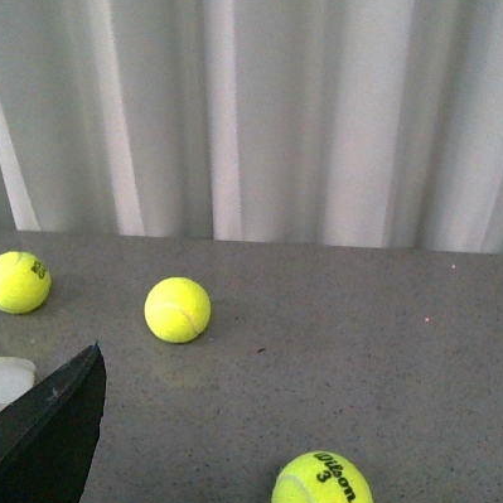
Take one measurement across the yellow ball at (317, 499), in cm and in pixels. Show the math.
True size ≈ 6.8 cm
Endpoints: (271, 499), (372, 499)
Apparent size = 372 - 271 = 101 px
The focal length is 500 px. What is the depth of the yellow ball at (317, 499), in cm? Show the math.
Distance = focal length · true size / apparent size = 500 · 6.8 / 101 = 33.7 cm
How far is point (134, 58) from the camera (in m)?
0.604
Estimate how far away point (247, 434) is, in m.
0.431
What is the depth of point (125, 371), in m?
0.493
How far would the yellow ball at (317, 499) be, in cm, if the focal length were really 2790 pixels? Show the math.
Distance = focal length · true size / apparent size = 2790 · 6.8 / 101 = 187.8 cm
